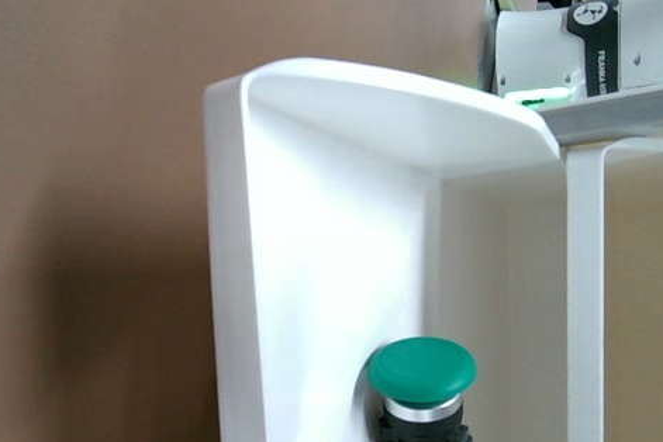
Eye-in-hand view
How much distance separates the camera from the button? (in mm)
200 millimeters
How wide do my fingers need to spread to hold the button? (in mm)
40 millimeters
